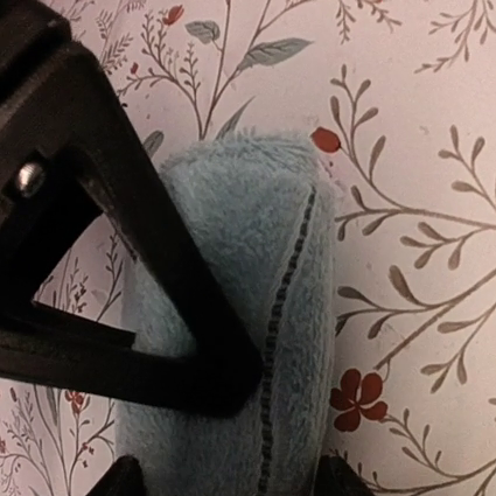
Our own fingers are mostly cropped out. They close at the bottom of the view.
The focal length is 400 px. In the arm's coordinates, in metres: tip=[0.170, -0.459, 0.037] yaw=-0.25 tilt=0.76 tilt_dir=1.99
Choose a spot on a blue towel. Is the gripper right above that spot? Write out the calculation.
Blue towel: at (229, 481)
Where the gripper would land: (231, 475)
Offset right in the image ≈ 0.003 m
Offset up in the image ≈ 0.001 m
Image right, in the arm's axes = (cos(yaw), sin(yaw)) = (cos(-0.25), sin(-0.25)) = (0.969, -0.247)
Image up, in the arm's axes = (-sin(yaw), cos(yaw)) = (0.247, 0.969)
Move = offset right × image right + offset up × image up = 0.003 × (0.969, -0.247) + 0.001 × (0.247, 0.969) = (0.003, 0.000) m
Goal = tip + move = (0.170, -0.459) + (0.003, 0.000) = (0.173, -0.459) m
Length of the move = √(0.003² + 0.000²) = 0.003 m
Lined up (within 0.02 m)? 0.003 < 0.02, so yes
